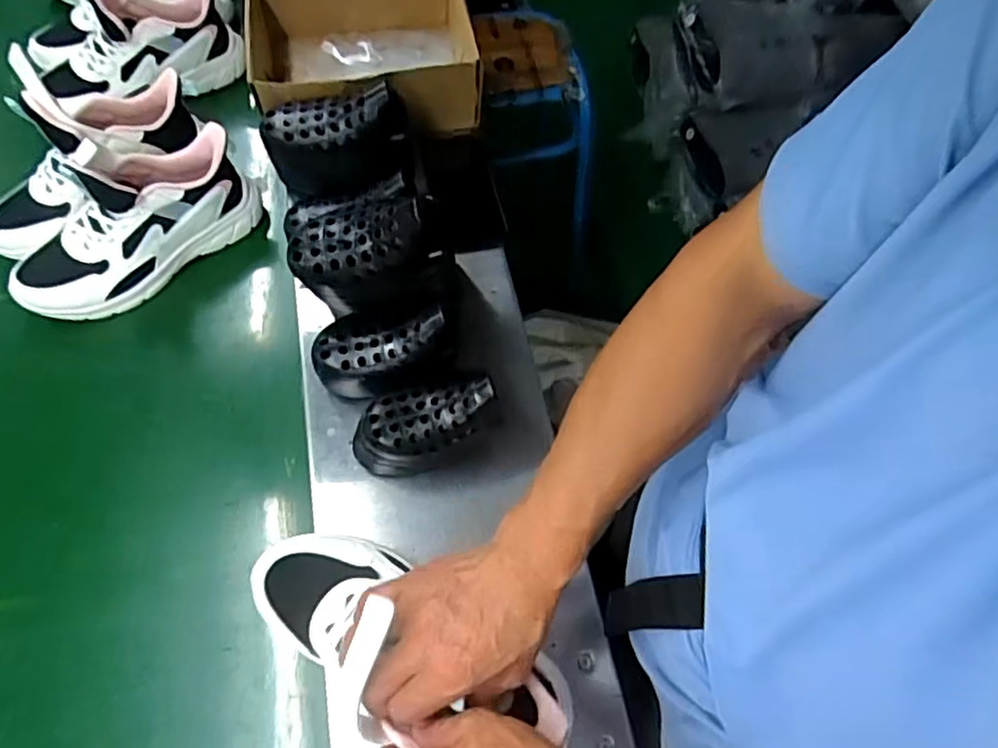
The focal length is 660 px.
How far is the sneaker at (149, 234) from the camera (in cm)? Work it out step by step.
Edge pixels: (8, 293), (232, 163)
Real size across the view ≈ 27.5 cm
Apparent size = √((232 - 8)² + (293 - 163)²) = 259 px
Depth = focal length · real size / apparent size = 660 · 27.5 / 259 = 70.1 cm
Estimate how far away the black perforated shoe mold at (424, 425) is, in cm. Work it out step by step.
Edge pixels: (352, 449), (497, 407)
Real size across the view ≈ 13.3 cm
Apparent size = √((497 - 352)² + (449 - 407)²) = 151 px
Depth = focal length · real size / apparent size = 660 · 13.3 / 151 = 58.1 cm
